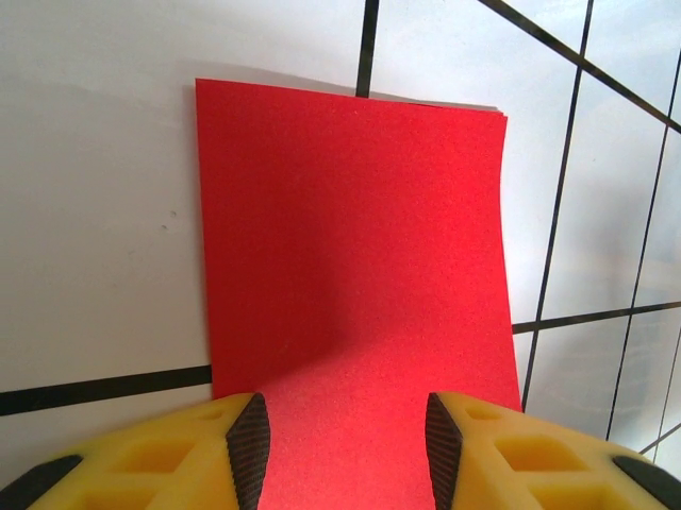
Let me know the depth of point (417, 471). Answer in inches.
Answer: about 5.1 in
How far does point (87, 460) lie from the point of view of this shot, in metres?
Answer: about 0.064 m
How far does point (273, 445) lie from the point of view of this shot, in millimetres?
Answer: about 97 mm
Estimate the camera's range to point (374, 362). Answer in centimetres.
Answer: about 11.2 cm
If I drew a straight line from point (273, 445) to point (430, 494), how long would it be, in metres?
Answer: about 0.067 m
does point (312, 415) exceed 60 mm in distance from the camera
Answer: yes
